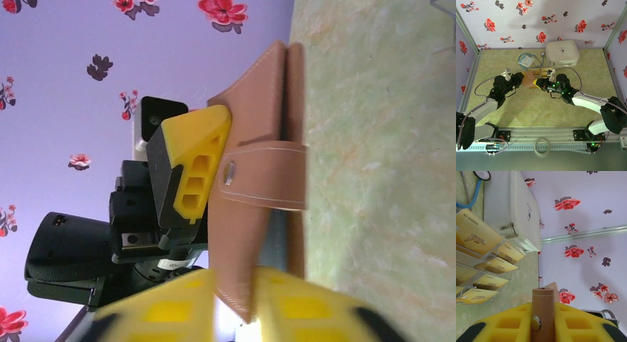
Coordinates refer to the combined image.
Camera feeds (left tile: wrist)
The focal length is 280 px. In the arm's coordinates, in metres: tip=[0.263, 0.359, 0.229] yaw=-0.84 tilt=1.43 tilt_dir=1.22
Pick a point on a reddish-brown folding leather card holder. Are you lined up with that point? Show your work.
Reddish-brown folding leather card holder: at (261, 122)
Spot straight below the gripper: (238, 280)
Gap right in the picture ≈ 0.029 m
Gap up in the picture ≈ 0.046 m
Picture right, in the arm's axes = (cos(yaw), sin(yaw)) = (cos(-0.84), sin(-0.84)) = (0.667, -0.745)
Picture up, in the arm's axes = (-sin(yaw), cos(yaw)) = (0.745, 0.667)
Move = gap right × picture right + gap up × picture up = 0.029 × (0.667, -0.745) + 0.046 × (0.745, 0.667) = (0.054, 0.009) m
Target = tip + move = (0.263, 0.359) + (0.054, 0.009) = (0.317, 0.368) m
Distance to move = √(0.054² + 0.009²) = 0.055 m
Lined up (within 0.02 m)? 0.055 ≥ 0.02, so no
